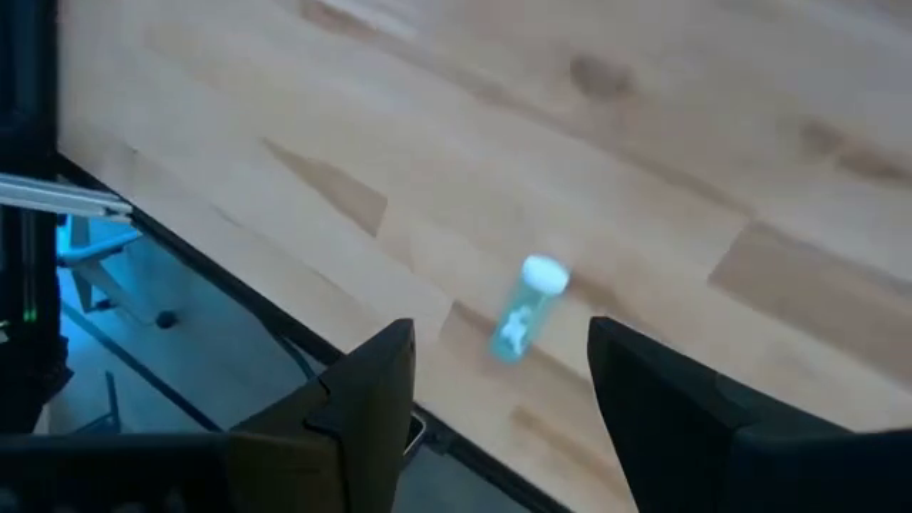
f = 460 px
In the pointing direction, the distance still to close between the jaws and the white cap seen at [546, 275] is 15.3 centimetres.
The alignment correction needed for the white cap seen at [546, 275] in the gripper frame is 3.6 centimetres to the right and 4.8 centimetres down.
